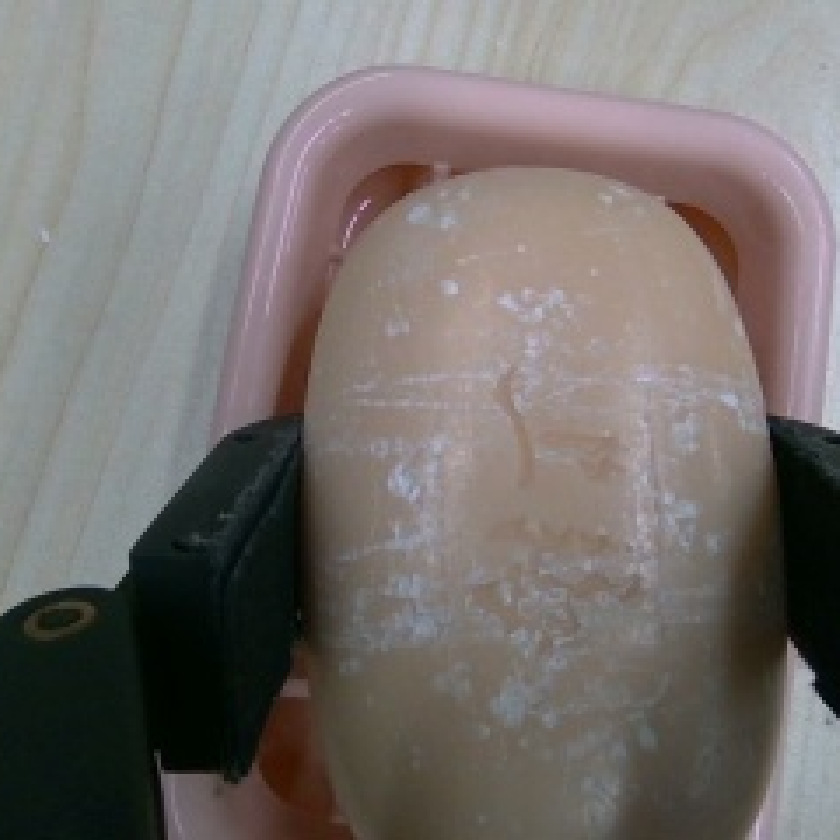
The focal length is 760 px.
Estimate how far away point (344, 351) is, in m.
0.084
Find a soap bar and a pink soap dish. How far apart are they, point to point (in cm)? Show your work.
Soap bar: at (544, 596), depth ≈ 7.2 cm
Pink soap dish: at (400, 127), depth ≈ 11.2 cm
Difference in the image plane ≈ 6.2 cm
Depth difference = 11.2 - 7.2 = 4.0 cm
Distance = sqrt(difference in the image plane^2 + depth difference^2) = sqrt(6.2^2 + 4.0^2) = 7.4 cm
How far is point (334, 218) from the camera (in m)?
0.118
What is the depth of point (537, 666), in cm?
7.1
